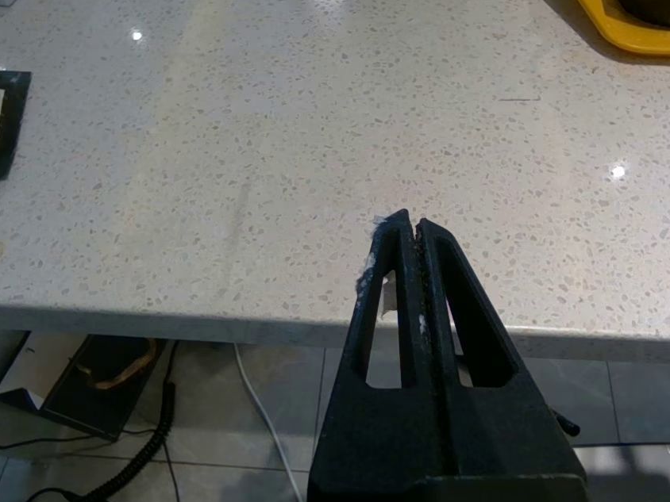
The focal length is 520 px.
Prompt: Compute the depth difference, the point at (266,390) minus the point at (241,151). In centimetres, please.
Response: 82.0 centimeters, approximately.

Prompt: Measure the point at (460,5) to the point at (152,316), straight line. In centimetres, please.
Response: Somewhere around 28.9 centimeters.

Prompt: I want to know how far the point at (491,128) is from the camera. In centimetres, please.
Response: Depth: 30.3 centimeters.

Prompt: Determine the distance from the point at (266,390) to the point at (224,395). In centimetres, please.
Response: approx 9.0 centimeters

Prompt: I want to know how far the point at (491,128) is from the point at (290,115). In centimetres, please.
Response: Best guess: 12.1 centimeters.

